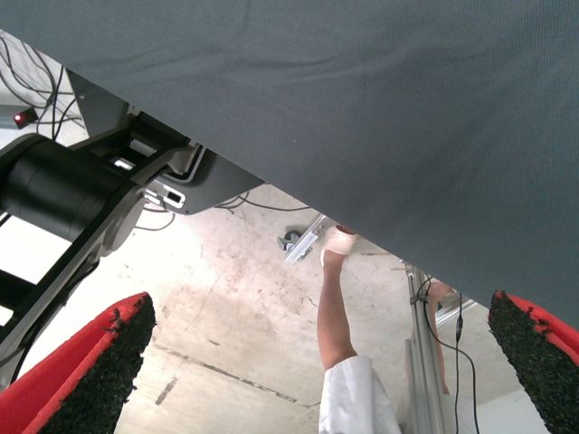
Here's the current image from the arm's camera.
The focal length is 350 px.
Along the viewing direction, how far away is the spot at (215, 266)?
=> About 173.5cm.
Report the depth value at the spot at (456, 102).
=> It's about 19.4cm away.
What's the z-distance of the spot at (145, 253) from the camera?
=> The camera is 176.0cm from the spot at (145, 253).
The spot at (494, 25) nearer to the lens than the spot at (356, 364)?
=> yes
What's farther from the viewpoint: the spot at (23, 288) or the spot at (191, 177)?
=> The spot at (191, 177) is deeper.
